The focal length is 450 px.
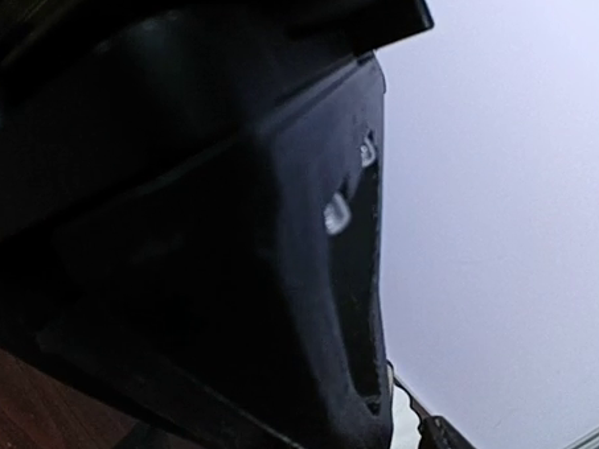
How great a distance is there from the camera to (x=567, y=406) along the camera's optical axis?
575mm

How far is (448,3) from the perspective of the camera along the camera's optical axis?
518mm

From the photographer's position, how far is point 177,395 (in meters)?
0.063

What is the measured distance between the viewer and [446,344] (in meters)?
0.619

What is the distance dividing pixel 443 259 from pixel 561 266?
169 millimetres

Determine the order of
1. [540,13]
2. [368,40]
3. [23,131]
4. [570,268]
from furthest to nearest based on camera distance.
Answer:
[570,268] → [540,13] → [368,40] → [23,131]

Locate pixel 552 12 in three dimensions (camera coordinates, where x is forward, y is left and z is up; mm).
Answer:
(475, -332, 271)

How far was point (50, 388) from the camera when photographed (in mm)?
276

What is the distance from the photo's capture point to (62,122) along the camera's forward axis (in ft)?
0.106

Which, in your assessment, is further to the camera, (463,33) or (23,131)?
(463,33)

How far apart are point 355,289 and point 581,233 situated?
579 mm

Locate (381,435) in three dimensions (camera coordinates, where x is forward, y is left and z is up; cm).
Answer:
(7.9, -1.6, -4.1)

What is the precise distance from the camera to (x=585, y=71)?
47.8 cm

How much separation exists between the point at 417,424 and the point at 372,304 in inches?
18.89

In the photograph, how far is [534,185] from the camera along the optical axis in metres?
0.534

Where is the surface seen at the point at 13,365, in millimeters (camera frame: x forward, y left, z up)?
(266, 203, -104)

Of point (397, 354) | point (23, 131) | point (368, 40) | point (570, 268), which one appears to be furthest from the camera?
point (397, 354)

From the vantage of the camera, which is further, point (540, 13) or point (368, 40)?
point (540, 13)

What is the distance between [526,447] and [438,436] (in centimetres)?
70.7

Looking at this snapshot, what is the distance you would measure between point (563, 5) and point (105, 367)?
632 mm

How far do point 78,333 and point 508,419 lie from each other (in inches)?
28.58

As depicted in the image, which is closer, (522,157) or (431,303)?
(522,157)

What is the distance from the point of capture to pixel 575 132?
50.1cm
